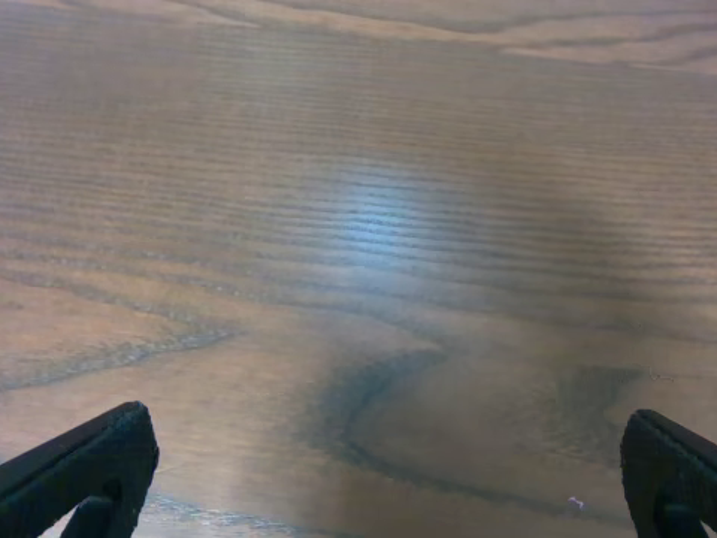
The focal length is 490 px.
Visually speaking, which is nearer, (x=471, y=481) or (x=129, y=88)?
(x=471, y=481)

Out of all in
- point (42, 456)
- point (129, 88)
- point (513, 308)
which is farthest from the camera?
point (129, 88)

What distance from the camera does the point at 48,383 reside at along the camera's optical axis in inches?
7.16

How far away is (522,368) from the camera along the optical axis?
18.6cm

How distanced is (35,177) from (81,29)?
0.102 meters

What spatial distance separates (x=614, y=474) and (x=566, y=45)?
23.4 cm

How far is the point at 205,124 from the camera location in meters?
0.242

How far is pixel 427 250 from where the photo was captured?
0.689ft

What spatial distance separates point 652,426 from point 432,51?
0.789 ft

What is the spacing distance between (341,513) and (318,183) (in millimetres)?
138

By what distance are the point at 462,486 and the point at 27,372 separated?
16.3 cm

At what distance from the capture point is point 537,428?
0.575ft

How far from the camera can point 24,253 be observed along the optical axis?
0.207m

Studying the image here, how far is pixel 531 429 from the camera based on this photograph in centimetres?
17.5

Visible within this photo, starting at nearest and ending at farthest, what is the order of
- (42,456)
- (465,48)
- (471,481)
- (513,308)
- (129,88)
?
(42,456) < (471,481) < (513,308) < (129,88) < (465,48)

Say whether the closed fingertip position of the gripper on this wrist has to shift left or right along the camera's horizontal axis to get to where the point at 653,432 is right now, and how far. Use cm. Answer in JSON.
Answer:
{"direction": "right", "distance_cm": 4.8}

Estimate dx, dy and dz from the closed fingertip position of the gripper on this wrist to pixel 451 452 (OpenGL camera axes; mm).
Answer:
(29, -31, -77)

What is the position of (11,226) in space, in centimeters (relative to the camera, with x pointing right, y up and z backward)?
(-14.8, 1.8, -21.3)

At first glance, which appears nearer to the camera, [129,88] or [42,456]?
[42,456]

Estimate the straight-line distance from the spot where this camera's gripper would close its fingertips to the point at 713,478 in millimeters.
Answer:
54

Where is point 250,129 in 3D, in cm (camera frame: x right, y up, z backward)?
(-5.3, 6.9, -24.1)

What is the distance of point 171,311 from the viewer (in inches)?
7.71

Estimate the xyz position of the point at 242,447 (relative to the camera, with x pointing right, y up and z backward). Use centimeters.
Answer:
(-4.0, -6.3, -17.2)

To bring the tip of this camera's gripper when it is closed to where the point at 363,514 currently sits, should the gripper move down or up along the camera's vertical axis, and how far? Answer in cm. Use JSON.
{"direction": "down", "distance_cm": 4.8}

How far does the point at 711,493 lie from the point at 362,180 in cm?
18.3

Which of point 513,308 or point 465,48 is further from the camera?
point 465,48

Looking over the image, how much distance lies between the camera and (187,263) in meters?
0.206
